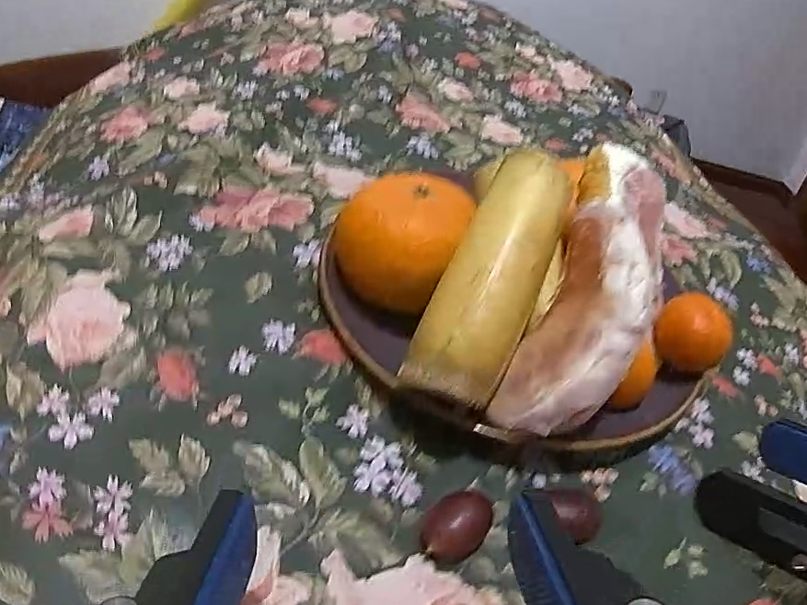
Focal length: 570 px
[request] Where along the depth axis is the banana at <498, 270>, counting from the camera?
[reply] about 19.5 centimeters
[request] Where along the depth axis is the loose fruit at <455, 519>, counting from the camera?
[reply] about 17.9 centimeters
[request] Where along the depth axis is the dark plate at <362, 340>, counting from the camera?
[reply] about 22.9 centimeters
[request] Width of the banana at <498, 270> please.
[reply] about 3.5 centimeters
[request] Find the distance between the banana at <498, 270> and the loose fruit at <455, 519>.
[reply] about 8.7 centimeters
